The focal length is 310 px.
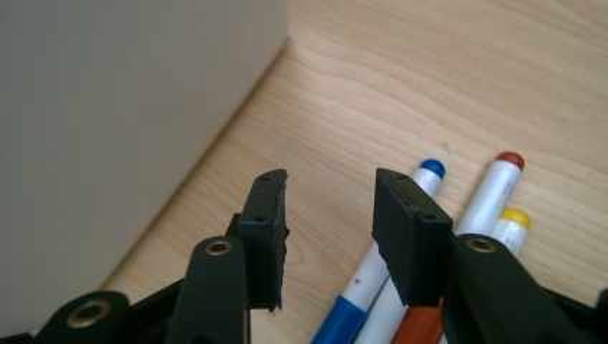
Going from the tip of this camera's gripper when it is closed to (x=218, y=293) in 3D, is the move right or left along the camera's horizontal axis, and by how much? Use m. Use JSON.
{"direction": "left", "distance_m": 0.024}

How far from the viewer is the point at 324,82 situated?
0.210 m

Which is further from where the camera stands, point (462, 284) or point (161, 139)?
point (161, 139)

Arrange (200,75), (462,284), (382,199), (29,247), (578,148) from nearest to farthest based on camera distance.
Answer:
1. (462,284)
2. (382,199)
3. (29,247)
4. (200,75)
5. (578,148)

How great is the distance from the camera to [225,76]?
0.550 ft

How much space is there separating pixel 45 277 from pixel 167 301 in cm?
10.9

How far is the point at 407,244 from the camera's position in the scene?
2.92 inches

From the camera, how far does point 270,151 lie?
0.649 ft

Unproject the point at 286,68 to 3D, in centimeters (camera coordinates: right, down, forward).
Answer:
(-1.2, -7.2, 21.6)

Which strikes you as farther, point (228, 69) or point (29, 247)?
point (228, 69)

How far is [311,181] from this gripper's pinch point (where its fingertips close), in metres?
0.077

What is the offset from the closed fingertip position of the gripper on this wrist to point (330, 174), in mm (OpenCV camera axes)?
(8, -5, 77)

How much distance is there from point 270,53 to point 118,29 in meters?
0.106

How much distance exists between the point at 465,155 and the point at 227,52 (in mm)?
147

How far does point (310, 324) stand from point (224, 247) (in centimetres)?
11.7

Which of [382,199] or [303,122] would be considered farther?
[303,122]

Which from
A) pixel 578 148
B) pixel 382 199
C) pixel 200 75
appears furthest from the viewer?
pixel 578 148

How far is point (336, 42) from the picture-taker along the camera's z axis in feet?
0.718

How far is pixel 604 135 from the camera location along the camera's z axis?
0.180 metres

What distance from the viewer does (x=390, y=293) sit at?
0.502ft

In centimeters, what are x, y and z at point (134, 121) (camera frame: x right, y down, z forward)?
(-7.1, -2.1, 13.0)

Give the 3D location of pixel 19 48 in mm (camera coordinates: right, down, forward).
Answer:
(-74, -32, 81)

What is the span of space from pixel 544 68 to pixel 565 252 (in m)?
0.115

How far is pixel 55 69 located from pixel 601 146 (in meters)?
0.261

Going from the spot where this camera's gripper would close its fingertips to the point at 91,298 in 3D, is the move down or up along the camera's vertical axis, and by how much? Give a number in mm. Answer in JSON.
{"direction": "down", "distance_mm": 17}

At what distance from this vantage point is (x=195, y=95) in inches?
6.10

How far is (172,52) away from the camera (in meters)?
0.127
